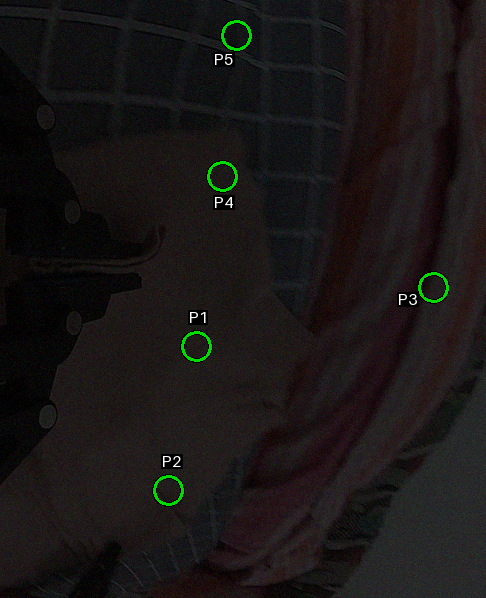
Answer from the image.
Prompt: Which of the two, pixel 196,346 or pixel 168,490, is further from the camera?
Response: Pixel 168,490.

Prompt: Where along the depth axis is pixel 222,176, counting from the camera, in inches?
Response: 6.2 inches.

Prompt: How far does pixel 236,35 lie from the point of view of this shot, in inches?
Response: 5.3 inches.

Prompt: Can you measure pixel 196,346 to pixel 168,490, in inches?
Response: 7.4 inches.

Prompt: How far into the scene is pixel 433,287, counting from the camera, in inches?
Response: 9.8 inches.

